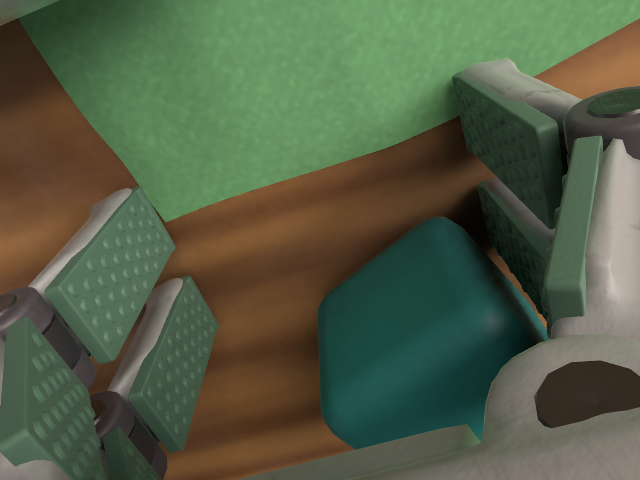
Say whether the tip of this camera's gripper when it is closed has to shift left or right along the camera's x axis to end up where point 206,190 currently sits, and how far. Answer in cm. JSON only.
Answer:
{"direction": "left", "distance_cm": 3.1}

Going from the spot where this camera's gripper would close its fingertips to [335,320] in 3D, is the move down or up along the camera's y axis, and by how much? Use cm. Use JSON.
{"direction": "down", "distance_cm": 2.3}

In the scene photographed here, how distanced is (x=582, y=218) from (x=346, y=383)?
0.069 m

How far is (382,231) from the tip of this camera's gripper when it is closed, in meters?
0.022

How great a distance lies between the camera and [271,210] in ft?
0.455

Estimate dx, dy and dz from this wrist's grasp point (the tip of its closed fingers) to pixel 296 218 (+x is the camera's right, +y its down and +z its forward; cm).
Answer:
(-0.7, -0.5, 1.1)

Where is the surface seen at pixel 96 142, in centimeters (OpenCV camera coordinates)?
(-5.7, -2.5, 12.8)

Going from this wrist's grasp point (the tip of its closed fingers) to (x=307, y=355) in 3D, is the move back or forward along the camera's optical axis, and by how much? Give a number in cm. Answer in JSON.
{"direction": "forward", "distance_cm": 3.6}

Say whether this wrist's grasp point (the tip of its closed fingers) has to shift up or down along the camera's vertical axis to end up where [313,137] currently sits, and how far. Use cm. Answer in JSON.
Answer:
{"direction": "up", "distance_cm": 2.5}

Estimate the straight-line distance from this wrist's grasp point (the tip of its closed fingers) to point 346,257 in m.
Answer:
0.020

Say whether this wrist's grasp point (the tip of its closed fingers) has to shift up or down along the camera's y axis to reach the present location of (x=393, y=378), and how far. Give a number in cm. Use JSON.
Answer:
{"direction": "down", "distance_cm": 3.1}

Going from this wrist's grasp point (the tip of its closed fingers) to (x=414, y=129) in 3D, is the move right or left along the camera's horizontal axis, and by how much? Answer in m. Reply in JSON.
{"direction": "right", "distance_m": 0.023}

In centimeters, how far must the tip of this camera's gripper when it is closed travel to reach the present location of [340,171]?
1.8

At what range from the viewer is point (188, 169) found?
131mm

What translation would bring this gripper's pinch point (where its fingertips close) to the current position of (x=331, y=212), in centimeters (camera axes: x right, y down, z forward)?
(0.3, -0.6, 1.0)

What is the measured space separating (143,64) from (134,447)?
0.280 ft

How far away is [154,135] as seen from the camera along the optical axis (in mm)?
126

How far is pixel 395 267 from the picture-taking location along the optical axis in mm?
129

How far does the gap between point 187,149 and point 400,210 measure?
59 mm

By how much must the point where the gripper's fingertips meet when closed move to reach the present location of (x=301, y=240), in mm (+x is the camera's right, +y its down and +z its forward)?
(-6, 2, 14)
